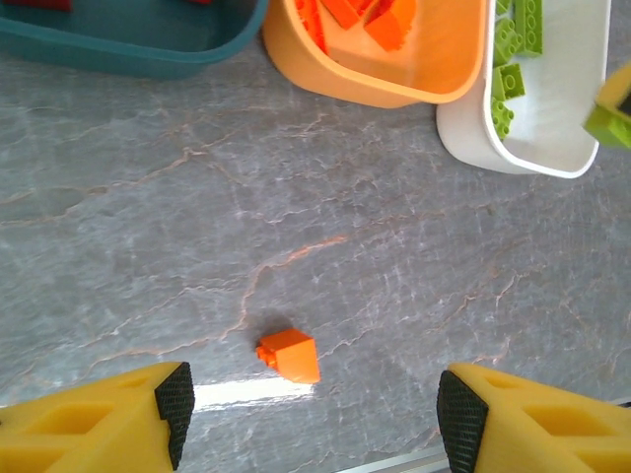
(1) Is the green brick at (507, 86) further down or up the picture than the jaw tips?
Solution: The green brick at (507, 86) is further up in the picture.
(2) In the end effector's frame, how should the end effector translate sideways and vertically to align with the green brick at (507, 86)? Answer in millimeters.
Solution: Move 179 mm to the right and 43 mm up.
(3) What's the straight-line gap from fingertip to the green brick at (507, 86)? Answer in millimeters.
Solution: Around 370 mm, I'd say.
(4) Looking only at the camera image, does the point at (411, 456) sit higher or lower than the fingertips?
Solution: The point at (411, 456) is lower in the camera image.
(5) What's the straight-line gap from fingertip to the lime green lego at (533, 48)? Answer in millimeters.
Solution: Around 450 mm, I'd say.
